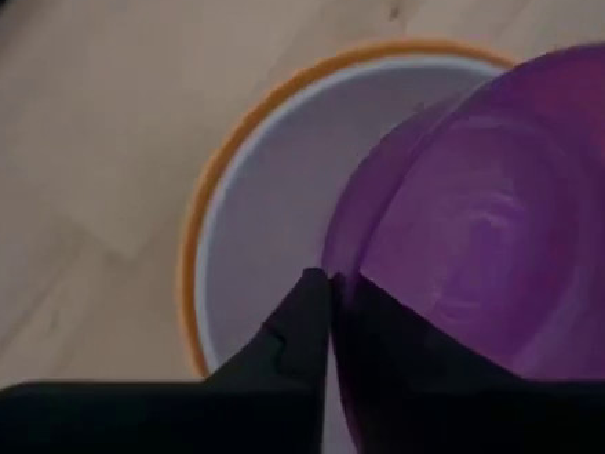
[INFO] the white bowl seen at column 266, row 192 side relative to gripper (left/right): left
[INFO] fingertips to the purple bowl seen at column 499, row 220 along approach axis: 3 cm
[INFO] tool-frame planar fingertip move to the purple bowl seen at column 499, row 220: right 5 cm / up 1 cm
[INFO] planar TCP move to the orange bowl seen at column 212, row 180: left 4 cm / up 1 cm
